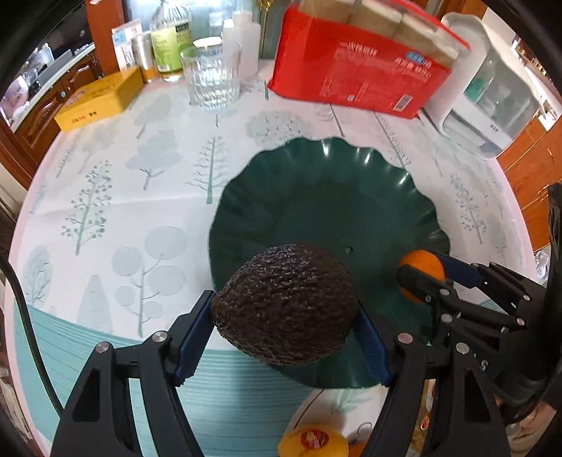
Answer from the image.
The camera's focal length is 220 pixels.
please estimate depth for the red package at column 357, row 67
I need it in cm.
20.9

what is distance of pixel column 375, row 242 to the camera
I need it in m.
0.196

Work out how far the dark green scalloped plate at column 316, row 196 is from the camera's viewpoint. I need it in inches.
8.1

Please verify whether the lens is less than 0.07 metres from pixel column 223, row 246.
No

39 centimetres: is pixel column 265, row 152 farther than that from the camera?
No

